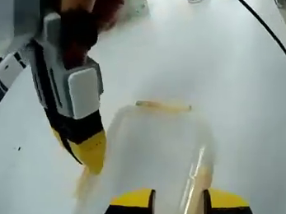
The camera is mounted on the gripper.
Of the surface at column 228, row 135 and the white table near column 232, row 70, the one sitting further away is the white table near column 232, row 70.
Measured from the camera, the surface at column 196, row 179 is 189 mm away.
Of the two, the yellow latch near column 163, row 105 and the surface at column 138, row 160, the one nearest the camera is the surface at column 138, row 160.
